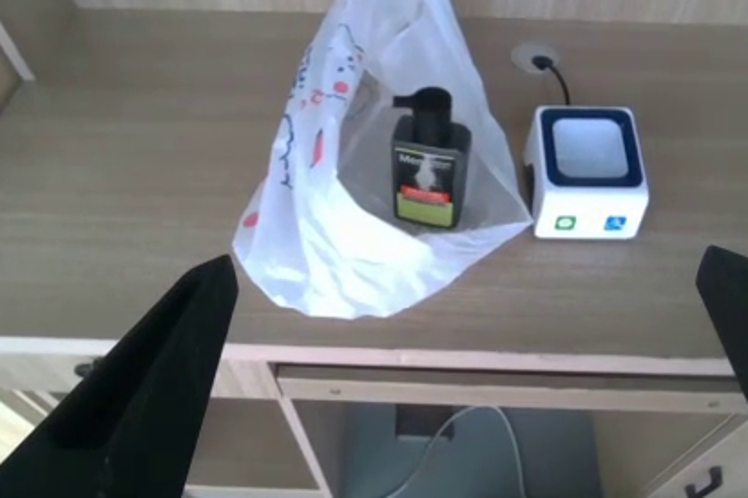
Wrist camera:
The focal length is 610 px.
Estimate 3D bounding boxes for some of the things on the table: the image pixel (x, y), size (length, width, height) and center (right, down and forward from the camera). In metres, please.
white square device: [585, 163]; [0.108, 0.096, 0.066]; [0.185, -0.064, 0.546] m

